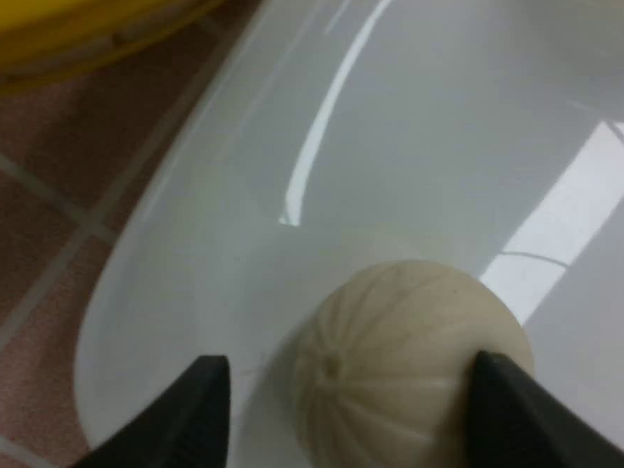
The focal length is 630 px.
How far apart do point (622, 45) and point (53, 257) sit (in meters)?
0.137

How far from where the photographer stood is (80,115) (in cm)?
12.5

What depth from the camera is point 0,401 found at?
0.134 meters

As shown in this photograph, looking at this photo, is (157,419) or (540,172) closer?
(157,419)

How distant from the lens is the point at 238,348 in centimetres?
13.8

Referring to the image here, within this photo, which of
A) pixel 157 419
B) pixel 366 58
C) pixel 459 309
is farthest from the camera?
pixel 366 58

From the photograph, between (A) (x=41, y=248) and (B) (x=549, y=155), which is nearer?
(A) (x=41, y=248)

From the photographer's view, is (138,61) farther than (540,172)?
No

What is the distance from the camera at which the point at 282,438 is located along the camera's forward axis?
14.3 cm

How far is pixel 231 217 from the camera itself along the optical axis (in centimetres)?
13.0

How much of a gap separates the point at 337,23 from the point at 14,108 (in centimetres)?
6.4

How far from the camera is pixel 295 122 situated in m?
0.130

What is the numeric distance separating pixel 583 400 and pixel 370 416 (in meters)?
0.090

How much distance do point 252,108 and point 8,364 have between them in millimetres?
73

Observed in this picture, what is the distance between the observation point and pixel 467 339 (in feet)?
0.360

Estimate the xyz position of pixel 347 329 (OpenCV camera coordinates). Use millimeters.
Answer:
(6, 17, 114)

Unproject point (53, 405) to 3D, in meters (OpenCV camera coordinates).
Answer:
(-0.055, 0.036, 0.137)

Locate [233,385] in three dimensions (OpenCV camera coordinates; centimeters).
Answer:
(-1.7, 3.3, 13.9)

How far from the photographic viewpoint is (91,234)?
13.0 cm

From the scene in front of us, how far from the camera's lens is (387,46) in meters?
0.134

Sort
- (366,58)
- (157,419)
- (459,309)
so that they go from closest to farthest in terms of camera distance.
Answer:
(157,419)
(459,309)
(366,58)

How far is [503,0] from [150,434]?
11.5 cm
